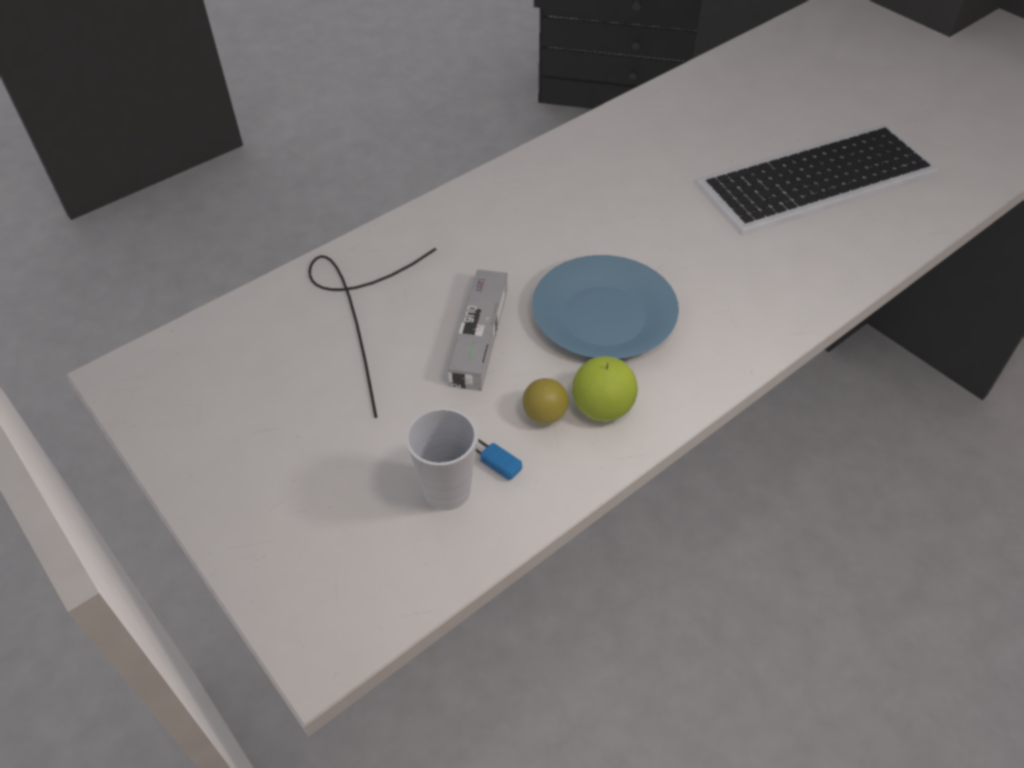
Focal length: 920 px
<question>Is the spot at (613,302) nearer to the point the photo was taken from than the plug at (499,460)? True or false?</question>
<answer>False.</answer>
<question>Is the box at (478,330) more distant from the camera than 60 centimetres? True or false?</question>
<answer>True.</answer>
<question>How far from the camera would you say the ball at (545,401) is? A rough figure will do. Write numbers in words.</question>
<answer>One hundred nine centimetres.</answer>
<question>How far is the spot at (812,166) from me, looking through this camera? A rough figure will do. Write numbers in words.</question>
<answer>One hundred forty-four centimetres.</answer>
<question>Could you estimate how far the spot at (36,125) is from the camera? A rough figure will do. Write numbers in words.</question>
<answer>Two hundred fifty-one centimetres.</answer>
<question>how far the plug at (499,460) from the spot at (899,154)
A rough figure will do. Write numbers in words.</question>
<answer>Eighty-six centimetres.</answer>
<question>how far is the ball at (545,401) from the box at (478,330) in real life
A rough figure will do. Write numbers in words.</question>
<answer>Sixteen centimetres.</answer>
